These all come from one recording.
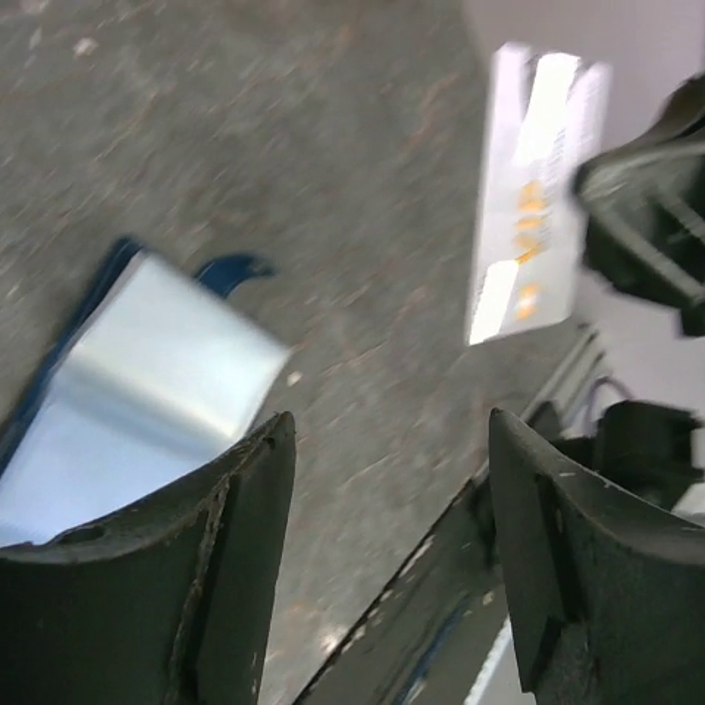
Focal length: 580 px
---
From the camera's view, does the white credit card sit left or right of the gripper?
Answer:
right
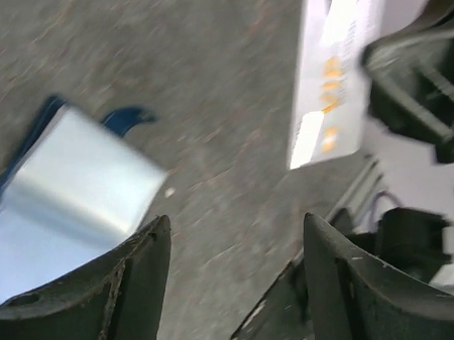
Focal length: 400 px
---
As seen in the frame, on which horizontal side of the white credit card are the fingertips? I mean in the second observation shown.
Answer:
left
